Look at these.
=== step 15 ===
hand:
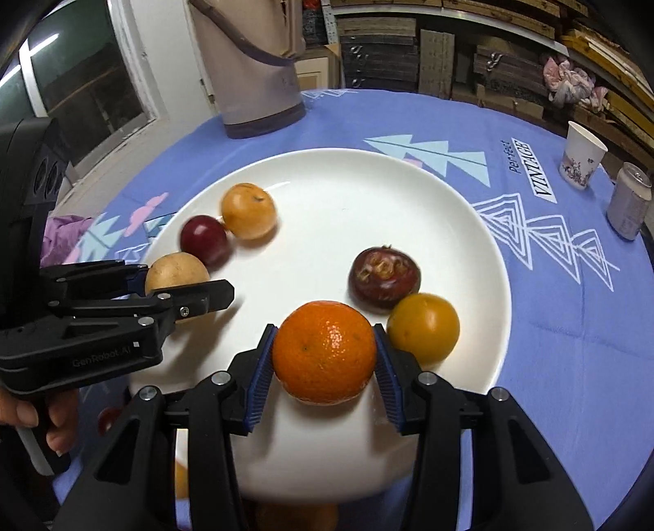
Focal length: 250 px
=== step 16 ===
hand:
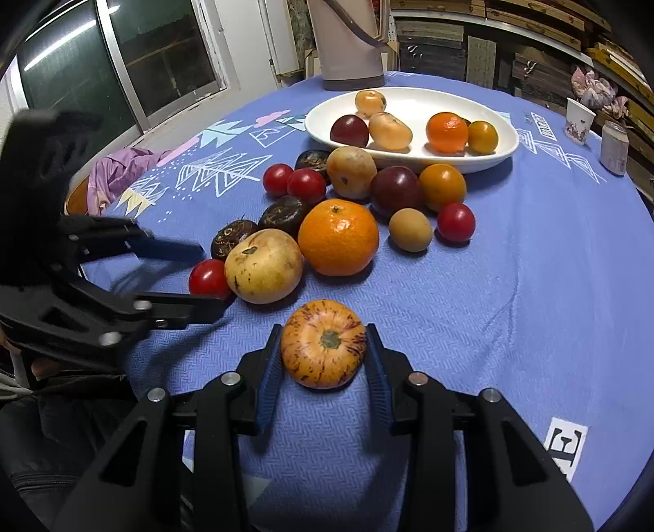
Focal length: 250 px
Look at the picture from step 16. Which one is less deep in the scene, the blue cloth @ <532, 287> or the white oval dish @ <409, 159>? The blue cloth.
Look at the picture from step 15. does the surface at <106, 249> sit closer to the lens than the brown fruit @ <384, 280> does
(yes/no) No.
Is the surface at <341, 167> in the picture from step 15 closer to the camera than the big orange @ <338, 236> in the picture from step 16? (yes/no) No.
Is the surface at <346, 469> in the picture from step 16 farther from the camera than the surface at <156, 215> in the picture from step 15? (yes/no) No.
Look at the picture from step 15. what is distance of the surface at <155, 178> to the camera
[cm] Roughly 34.4 centimetres.
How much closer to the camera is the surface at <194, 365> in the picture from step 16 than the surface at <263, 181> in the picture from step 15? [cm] 9.1 centimetres.
